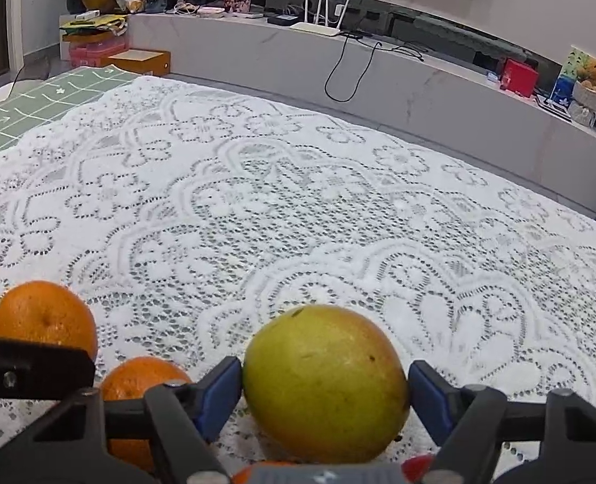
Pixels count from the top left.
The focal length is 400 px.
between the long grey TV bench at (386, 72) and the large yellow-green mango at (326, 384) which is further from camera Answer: the long grey TV bench
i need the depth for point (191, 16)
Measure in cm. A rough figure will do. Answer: 164 centimetres
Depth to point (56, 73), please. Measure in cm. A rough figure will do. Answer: 181 centimetres
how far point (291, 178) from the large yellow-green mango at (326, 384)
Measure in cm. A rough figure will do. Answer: 24 centimetres
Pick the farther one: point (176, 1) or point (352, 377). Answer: point (176, 1)
